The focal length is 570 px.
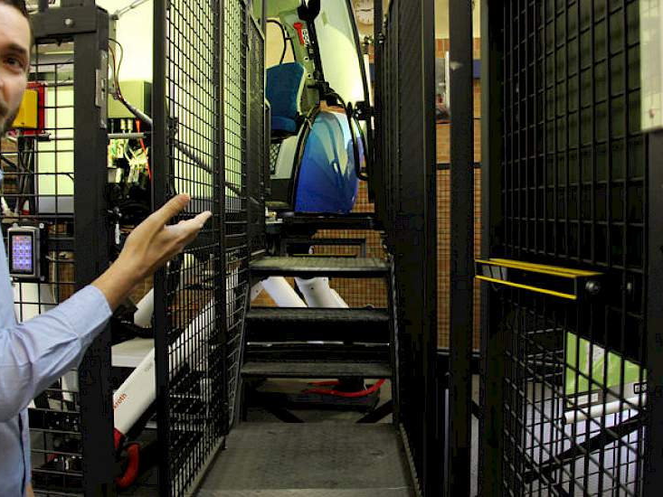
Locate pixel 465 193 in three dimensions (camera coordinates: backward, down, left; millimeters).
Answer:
(-1373, -131, -320)

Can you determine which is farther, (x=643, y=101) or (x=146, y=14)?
(x=146, y=14)

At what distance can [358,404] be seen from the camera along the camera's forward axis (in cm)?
392

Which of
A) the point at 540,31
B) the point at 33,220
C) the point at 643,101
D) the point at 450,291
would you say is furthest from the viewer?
the point at 33,220

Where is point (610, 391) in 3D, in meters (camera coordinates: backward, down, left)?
(-0.78, 0.19, -0.37)

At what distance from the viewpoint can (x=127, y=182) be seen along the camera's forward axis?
2690 millimetres

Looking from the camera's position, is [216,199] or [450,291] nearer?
[450,291]

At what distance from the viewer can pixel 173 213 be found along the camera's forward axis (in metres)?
1.07

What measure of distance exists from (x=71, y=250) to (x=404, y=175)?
1.26 meters

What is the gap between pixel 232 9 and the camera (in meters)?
2.71

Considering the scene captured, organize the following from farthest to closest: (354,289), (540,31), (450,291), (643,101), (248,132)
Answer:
(354,289)
(248,132)
(450,291)
(540,31)
(643,101)

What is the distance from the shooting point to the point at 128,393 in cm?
264

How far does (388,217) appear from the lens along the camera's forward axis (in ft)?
10.5

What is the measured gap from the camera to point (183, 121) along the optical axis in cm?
196

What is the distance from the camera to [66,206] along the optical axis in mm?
2167

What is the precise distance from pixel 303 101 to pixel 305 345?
2.01 metres

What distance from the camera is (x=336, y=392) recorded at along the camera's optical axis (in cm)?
398

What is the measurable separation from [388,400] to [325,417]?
0.49 metres

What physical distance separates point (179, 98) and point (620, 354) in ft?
5.11

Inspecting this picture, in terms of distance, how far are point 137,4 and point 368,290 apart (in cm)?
327

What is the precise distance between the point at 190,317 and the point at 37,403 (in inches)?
32.6

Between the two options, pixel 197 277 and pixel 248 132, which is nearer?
pixel 197 277

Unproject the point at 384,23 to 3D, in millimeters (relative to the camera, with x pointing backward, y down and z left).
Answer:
(-3152, -1240, -294)
